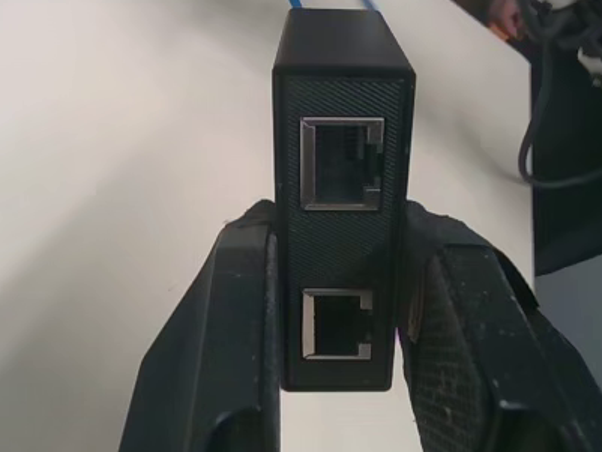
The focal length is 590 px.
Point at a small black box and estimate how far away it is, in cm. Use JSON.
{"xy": [343, 77], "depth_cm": 8.0}
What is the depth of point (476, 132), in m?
0.481
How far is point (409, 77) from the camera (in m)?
0.080
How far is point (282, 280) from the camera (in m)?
0.089
